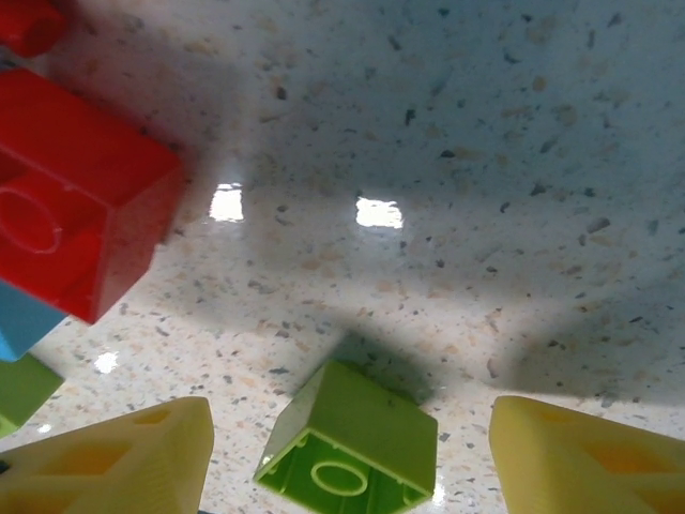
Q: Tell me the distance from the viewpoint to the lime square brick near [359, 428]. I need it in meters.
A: 0.090m.
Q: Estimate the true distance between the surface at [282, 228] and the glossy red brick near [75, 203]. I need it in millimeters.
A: 37mm.
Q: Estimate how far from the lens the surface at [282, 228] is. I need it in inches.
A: 3.4in.
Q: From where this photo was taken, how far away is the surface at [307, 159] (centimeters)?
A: 7.7cm.
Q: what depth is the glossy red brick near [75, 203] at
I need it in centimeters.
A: 7.1cm.
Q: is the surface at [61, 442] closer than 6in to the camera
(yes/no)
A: Yes.
